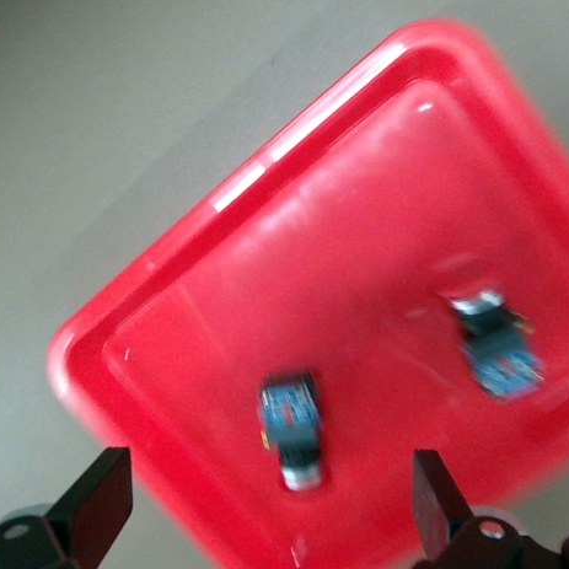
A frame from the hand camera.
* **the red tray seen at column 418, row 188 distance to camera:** 0.294 m
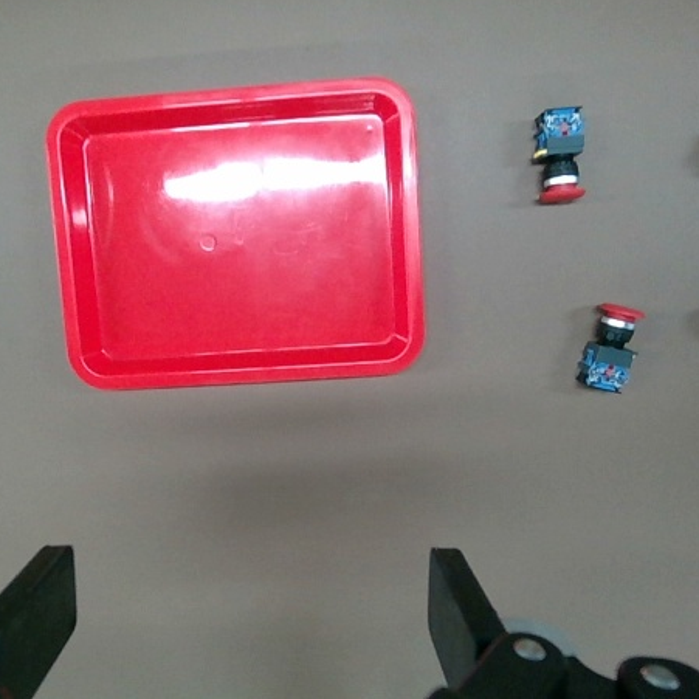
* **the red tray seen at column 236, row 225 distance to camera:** 0.565 m
